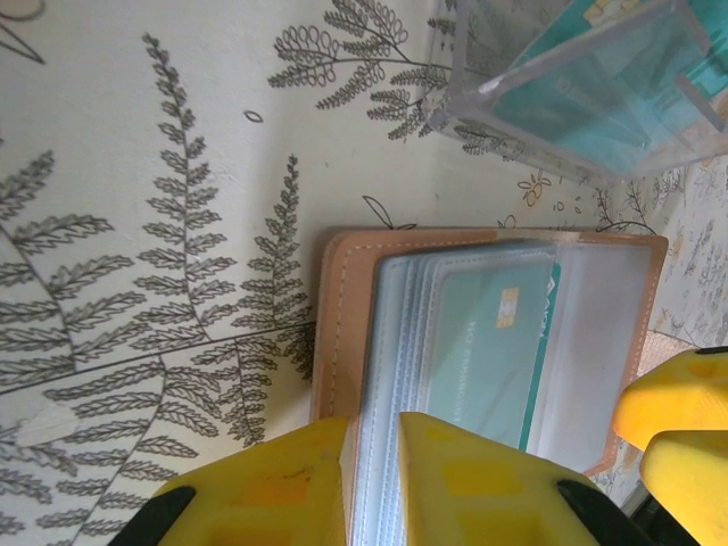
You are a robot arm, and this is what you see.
The depth of the surface at (606, 197) is 0.176 m.
The range from the camera to the surface at (192, 122) is 0.069 m.
The distance of the surface at (688, 438) from the surface at (294, 499) is about 0.097 m.
From the surface at (218, 355) to the surface at (192, 122) it is 0.040 m.
